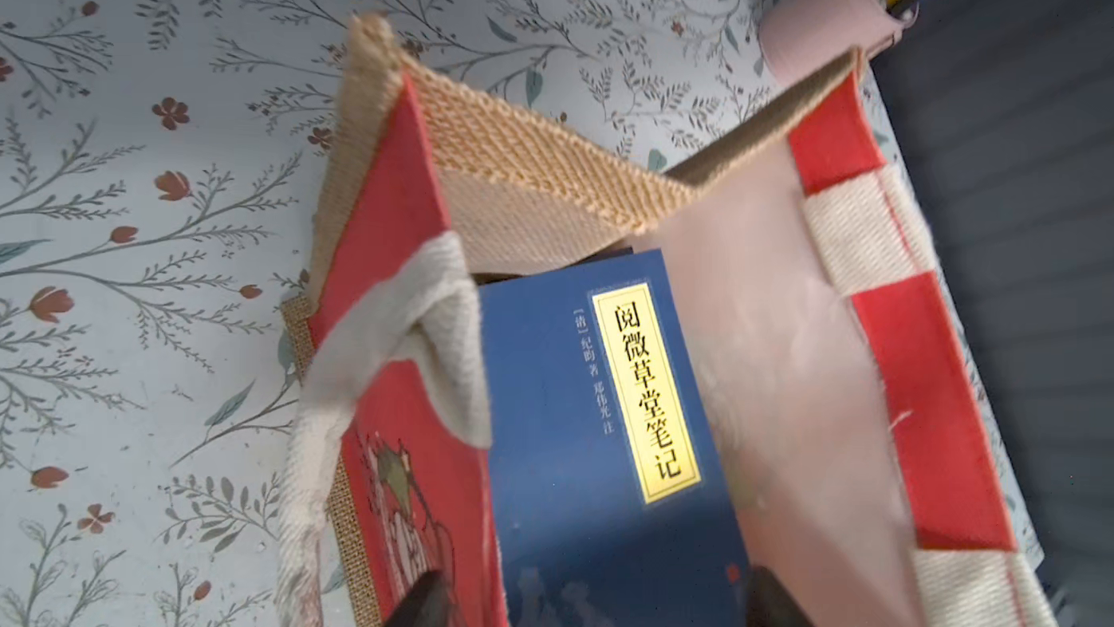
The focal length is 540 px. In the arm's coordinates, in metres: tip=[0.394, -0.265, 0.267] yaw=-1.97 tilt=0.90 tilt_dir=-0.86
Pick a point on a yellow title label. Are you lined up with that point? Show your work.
Yellow title label: at (626, 309)
Where the gripper would land if lowered straight down: (376, 513)
Gap right in the image ≈ 0.072 m
Gap up in the image ≈ 0.084 m
Image right, in the arm's axes = (cos(yaw), sin(yaw)) = (cos(-1.97), sin(-1.97)) = (-0.389, -0.921)
Image up, in the arm's axes = (-sin(yaw), cos(yaw)) = (0.921, -0.389)
Move = gap right × image right + gap up × image up = 0.072 × (-0.389, -0.921) + 0.084 × (0.921, -0.389) = (0.049, -0.099) m
Target = tip + move = (0.394, -0.265) + (0.049, -0.099) = (0.443, -0.364) m
Length of the move = √(0.049² + (-0.099)²) = 0.110 m
Lined up (within 0.02 m)? 0.110 ≥ 0.02, so no
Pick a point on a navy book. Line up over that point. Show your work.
Navy book: at (610, 498)
Where the gripper would land if lowered straight down: (376, 513)
Gap right in the image ≈ 0.066 m
Gap up in the image ≈ 0.010 m
Image right, in the arm's axes = (cos(yaw), sin(yaw)) = (cos(-1.97), sin(-1.97)) = (-0.389, -0.921)
Image up, in the arm's axes = (-sin(yaw), cos(yaw)) = (0.921, -0.389)
Move = gap right × image right + gap up × image up = 0.066 × (-0.389, -0.921) + 0.010 × (0.921, -0.389) = (-0.016, -0.065) m
Target = tip + move = (0.394, -0.265) + (-0.016, -0.065) = (0.378, -0.330) m
Length of the move = √((-0.016)² + (-0.065)²) = 0.067 m
Lined up before the move (within 0.02 m)? 0.067 ≥ 0.02, so no
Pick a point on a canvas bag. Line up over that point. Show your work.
Canvas bag: at (541, 196)
Where the gripper would land if lowered straight down: (376, 513)
Gap right in the image ≈ 0.001 m
Gap up in the image ≈ 0.087 m
Image right, in the arm's axes = (cos(yaw), sin(yaw)) = (cos(-1.97), sin(-1.97)) = (-0.389, -0.921)
Image up, in the arm's axes = (-sin(yaw), cos(yaw)) = (0.921, -0.389)
Move = gap right × image right + gap up × image up = 0.001 × (-0.389, -0.921) + 0.087 × (0.921, -0.389) = (0.080, -0.035) m
Target = tip + move = (0.394, -0.265) + (0.080, -0.035) = (0.474, -0.300) m
Length of the move = √(0.080² + (-0.035)²) = 0.087 m
Lined up before the move (within 0.02 m)? 0.087 ≥ 0.02, so no
